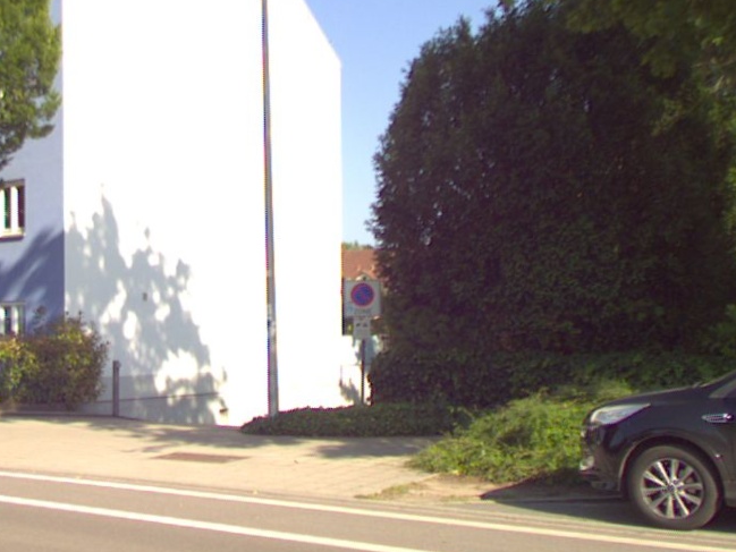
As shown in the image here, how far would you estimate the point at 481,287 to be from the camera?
55.9 ft

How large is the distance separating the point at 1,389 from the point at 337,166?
14995mm

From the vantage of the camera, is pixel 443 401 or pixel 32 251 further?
pixel 32 251

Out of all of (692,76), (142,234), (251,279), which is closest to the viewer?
(692,76)

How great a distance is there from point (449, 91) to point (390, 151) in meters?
1.22

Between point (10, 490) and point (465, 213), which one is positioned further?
point (465, 213)

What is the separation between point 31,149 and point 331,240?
11.3 meters

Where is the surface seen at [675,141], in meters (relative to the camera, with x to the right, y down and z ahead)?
(4.34, -1.89, 17.82)

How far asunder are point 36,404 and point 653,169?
12.7 meters

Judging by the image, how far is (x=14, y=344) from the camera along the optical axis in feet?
70.9

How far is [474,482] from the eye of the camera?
1223 cm

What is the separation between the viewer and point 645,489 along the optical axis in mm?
9639

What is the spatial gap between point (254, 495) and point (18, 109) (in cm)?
1199

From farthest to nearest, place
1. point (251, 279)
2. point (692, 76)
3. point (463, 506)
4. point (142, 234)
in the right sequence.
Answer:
point (251, 279), point (142, 234), point (692, 76), point (463, 506)

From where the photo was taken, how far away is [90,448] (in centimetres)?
1555

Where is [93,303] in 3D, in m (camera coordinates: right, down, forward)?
(-6.08, 0.57, 24.65)

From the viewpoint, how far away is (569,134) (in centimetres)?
1615

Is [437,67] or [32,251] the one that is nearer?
[437,67]

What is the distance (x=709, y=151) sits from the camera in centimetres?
1738

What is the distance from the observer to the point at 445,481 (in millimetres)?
12228

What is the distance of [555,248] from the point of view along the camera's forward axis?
53.9 feet

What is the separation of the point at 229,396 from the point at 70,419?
7558mm

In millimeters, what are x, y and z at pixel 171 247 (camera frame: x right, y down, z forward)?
(-4745, -678, 27144)
